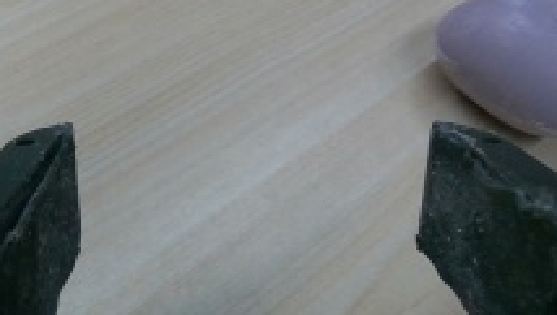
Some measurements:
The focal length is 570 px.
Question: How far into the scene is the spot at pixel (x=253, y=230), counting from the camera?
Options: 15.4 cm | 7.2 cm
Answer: 15.4 cm

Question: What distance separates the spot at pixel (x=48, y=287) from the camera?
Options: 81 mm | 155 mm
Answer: 81 mm

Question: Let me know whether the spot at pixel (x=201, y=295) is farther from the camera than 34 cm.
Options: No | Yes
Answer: No

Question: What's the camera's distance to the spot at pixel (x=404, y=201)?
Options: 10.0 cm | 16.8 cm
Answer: 16.8 cm

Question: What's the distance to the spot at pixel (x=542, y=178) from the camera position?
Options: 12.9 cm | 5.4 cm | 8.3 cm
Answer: 8.3 cm

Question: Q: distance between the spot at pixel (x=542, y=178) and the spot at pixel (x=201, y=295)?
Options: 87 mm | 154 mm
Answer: 87 mm

